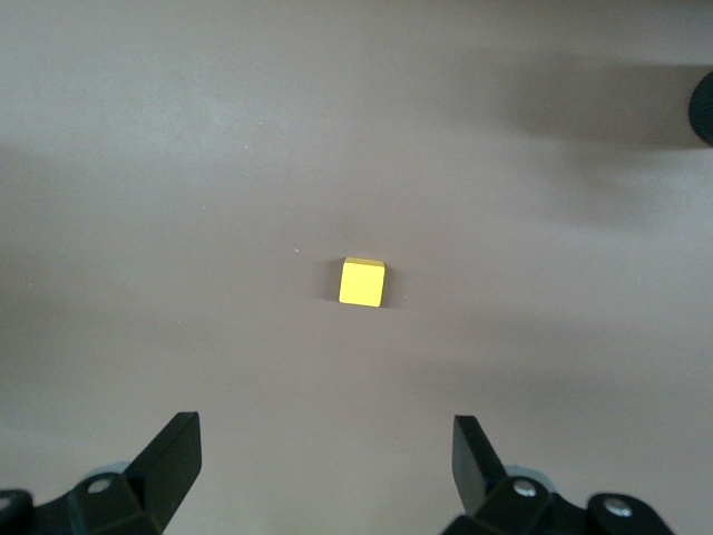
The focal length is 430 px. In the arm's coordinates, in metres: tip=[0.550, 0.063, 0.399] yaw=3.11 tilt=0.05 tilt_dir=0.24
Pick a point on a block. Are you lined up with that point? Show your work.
Block: pixel (361, 281)
Going straight down, the gripper lands at: (360, 281)
Gap right in the image ~ 0.001 m
Gap up in the image ~ 0.000 m
Image right, in the arm's axes = (cos(yaw), sin(yaw)) = (cos(3.11), sin(3.11)) = (-1.000, 0.032)
Image up, in the arm's axes = (-sin(yaw), cos(yaw)) = (-0.032, -1.000)
Move = gap right * image right + gap up * image up = 0.001 * (-1.000, 0.032) + 0.000 * (-0.032, -1.000) = (-0.001, 0.000) m
Target = tip + move = (0.550, 0.063) + (-0.001, 0.000) = (0.549, 0.063) m
Distance to move = sqrt((-0.001)**2 + 0.000**2) = 0.001 m
Lined up (within 0.02 m)? 0.001 < 0.02, so yes
